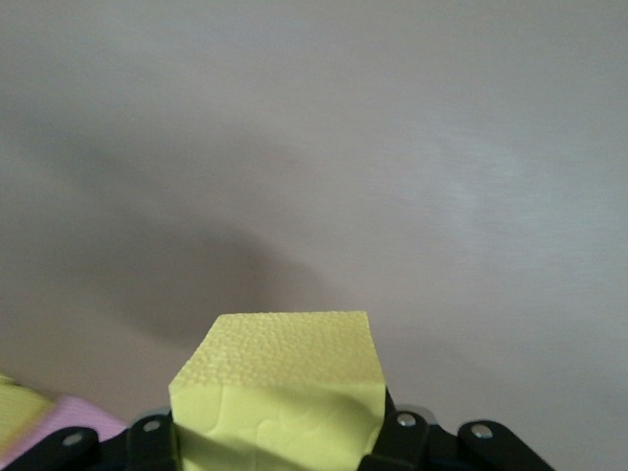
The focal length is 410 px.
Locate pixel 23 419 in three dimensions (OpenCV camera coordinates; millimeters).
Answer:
(-178, 113, 249)

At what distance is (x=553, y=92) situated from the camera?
223 millimetres

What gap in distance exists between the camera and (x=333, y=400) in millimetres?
105

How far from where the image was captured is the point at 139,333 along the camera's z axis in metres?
0.256

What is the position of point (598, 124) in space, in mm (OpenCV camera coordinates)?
(161, -63, 226)

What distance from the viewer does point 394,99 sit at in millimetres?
227

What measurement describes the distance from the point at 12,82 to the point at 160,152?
0.307 feet

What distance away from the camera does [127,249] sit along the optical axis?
0.809 feet

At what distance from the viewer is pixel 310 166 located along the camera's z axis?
23.4 centimetres

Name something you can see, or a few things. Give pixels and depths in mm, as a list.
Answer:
- yellow block (276, 393): 105 mm

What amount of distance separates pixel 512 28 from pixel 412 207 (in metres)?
0.111

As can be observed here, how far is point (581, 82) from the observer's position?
0.222 metres

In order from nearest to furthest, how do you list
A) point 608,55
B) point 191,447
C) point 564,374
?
1. point 191,447
2. point 608,55
3. point 564,374

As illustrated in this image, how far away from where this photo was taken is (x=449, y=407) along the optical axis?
0.851ft

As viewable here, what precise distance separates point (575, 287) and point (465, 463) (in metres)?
0.188

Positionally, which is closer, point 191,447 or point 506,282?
point 191,447

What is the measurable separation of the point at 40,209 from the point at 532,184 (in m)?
0.294

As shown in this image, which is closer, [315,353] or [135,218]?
[315,353]
